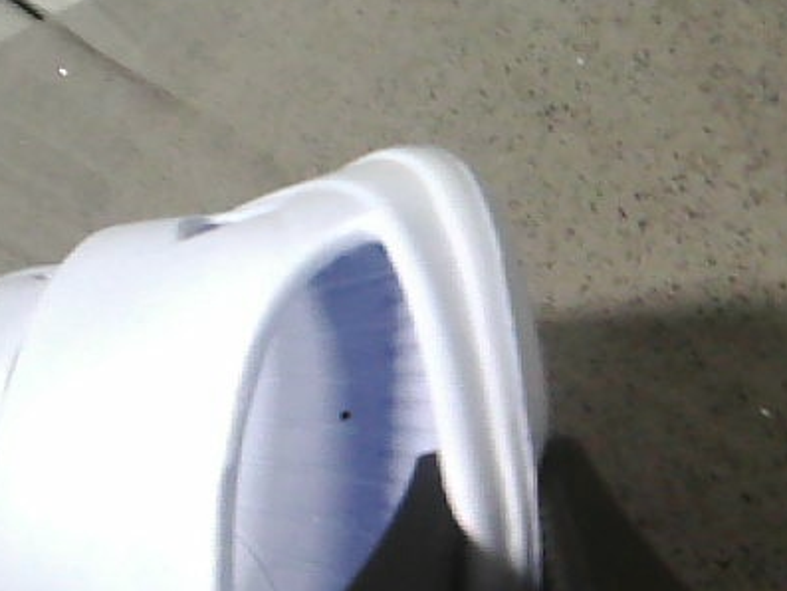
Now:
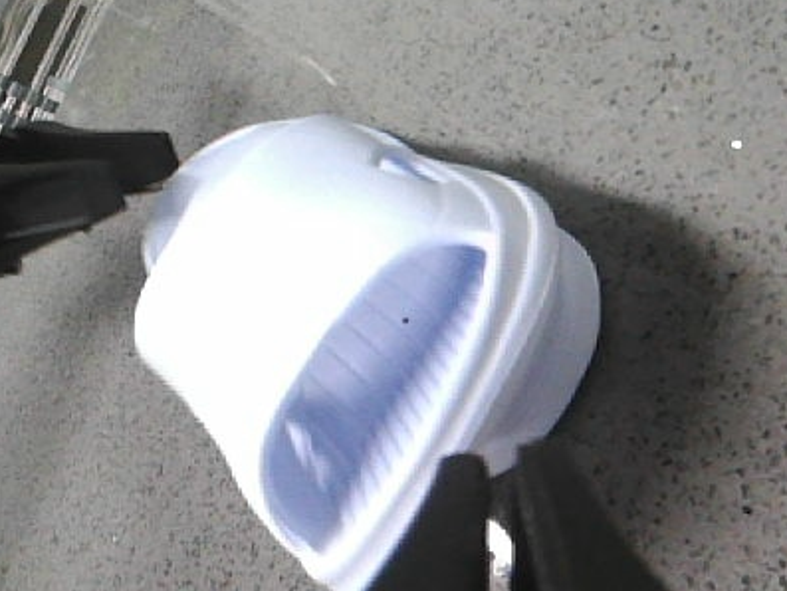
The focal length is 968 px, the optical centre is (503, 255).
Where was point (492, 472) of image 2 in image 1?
on the gripper
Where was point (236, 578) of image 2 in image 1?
out of view
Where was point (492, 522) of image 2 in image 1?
on the gripper
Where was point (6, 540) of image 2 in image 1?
out of view
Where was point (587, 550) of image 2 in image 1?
on the gripper
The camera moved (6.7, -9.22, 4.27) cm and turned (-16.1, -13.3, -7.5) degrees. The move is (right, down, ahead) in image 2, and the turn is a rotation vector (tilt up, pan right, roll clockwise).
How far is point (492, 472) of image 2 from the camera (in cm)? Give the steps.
In image 1: it moves with the camera, so can't triangulate
Depth by eye ≈ 10.5 cm
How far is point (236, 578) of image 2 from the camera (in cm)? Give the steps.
In image 1: out of view, so can't triangulate
Depth by eye ≈ 35.6 cm
